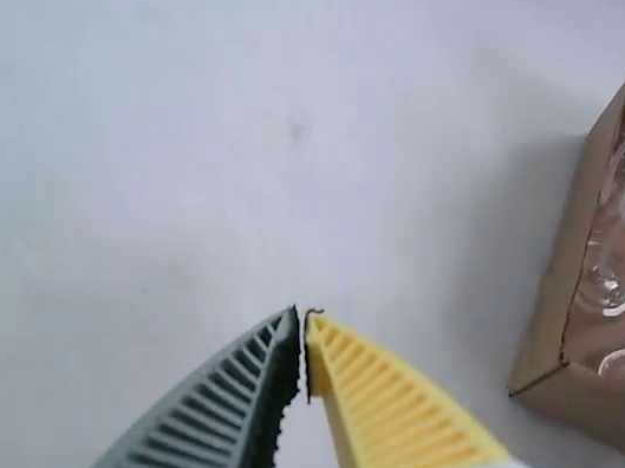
Operator: Checking: how far is the table at (173,114) from my camera right now?
[a] 11 in [b] 49 in [c] 104 in [d] 23 in
Robot: [a]
Operator: What depth would a depth sensor at the camera report for pixel (336,25)?
[a] 12 in [b] 22 in
Robot: [a]
Operator: Give me the depth of pixel (461,166).
[a] 45 in [b] 11 in [c] 22 in [d] 5 in
Robot: [b]
Operator: Is pixel (307,251) more distant from the camera than 7.3 in?
[a] Yes [b] No
Robot: [a]
